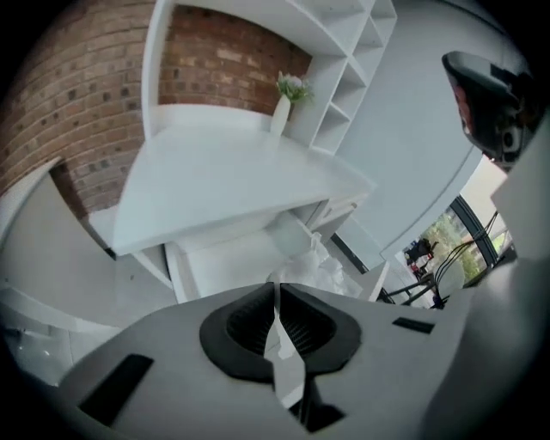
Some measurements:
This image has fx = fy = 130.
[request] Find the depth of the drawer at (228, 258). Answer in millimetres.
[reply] 315
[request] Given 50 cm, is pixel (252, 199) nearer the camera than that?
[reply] yes
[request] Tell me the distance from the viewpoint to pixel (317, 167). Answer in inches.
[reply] 17.9
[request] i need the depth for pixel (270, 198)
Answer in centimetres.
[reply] 23.6
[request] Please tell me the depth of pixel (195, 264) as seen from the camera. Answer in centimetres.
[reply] 27.6
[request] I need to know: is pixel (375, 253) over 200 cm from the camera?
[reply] no
